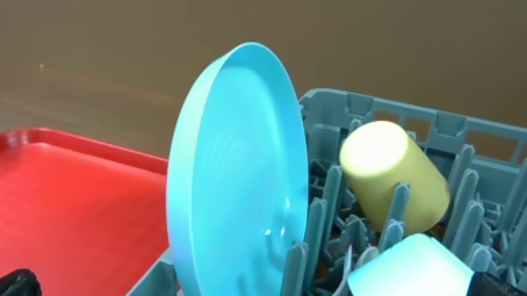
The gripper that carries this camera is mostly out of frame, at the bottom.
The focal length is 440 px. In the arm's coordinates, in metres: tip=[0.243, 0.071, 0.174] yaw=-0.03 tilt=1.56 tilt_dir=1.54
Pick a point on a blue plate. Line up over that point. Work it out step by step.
Blue plate: pixel (237, 179)
Spot straight below the gripper: below the picture
Offset right in the picture: about -0.004 m
Offset up in the picture: about 0.188 m
Picture right, in the arm's axes = (cos(yaw), sin(yaw)) = (cos(-0.03), sin(-0.03)) = (1.000, -0.030)
Picture up, in the arm's axes = (-sin(yaw), cos(yaw)) = (0.030, 1.000)
Move = offset right * picture right + offset up * picture up = -0.004 * (1.000, -0.030) + 0.188 * (0.030, 1.000) = (0.002, 0.188) m
New position = tip + move = (0.243, 0.071) + (0.002, 0.188) = (0.245, 0.259) m
Length of the move = sqrt(0.002^2 + 0.188^2) = 0.188 m
Lined up before the move (within 0.02 m)? 0.188 >= 0.02, so no
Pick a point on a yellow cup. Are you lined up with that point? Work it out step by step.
Yellow cup: pixel (385, 160)
Spot straight below the gripper: below the picture
Offset right in the picture: about 0.106 m
Offset up in the picture: about 0.221 m
Picture right, in the arm's axes = (cos(yaw), sin(yaw)) = (cos(-0.03), sin(-0.03)) = (1.000, -0.030)
Picture up, in the arm's axes = (-sin(yaw), cos(yaw)) = (0.030, 1.000)
Move = offset right * picture right + offset up * picture up = 0.106 * (1.000, -0.030) + 0.221 * (0.030, 1.000) = (0.113, 0.218) m
New position = tip + move = (0.243, 0.071) + (0.113, 0.218) = (0.356, 0.289) m
Length of the move = sqrt(0.113^2 + 0.218^2) = 0.246 m
Lined up (within 0.02 m)? 0.246 >= 0.02, so no
